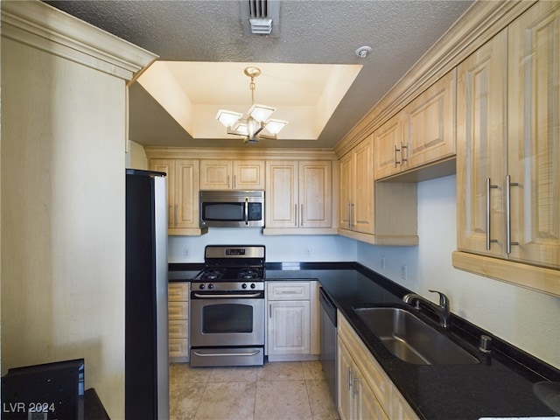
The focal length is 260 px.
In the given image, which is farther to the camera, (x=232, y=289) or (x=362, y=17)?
(x=232, y=289)

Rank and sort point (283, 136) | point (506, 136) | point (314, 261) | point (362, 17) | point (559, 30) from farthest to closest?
point (314, 261)
point (283, 136)
point (362, 17)
point (506, 136)
point (559, 30)

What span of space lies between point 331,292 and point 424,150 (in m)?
1.40

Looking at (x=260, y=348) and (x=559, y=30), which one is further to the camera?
(x=260, y=348)

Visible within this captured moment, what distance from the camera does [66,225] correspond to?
38.2 inches

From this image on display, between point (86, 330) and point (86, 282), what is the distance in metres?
0.19

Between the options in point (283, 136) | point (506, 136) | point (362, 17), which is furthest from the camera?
point (283, 136)

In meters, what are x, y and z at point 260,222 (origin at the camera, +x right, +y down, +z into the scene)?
(-0.23, 0.15, 2.97)

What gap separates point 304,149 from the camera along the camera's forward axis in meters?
3.01

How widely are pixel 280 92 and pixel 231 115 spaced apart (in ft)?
2.49

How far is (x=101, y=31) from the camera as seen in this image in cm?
99

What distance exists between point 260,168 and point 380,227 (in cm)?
157

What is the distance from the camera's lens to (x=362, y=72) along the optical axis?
1373 mm

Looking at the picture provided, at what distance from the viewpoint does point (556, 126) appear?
0.70 m

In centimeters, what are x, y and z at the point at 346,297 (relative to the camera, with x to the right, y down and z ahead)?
(55, 72, 211)

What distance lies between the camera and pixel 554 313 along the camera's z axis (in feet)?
3.41

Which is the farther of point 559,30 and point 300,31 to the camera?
point 300,31

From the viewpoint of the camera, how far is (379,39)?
3.64 ft

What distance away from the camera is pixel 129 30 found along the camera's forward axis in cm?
107

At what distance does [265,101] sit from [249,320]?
90.1 inches

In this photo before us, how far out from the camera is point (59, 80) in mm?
963

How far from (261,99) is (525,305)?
243 centimetres

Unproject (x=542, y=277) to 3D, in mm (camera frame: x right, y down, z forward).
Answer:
(727, 187, 707)
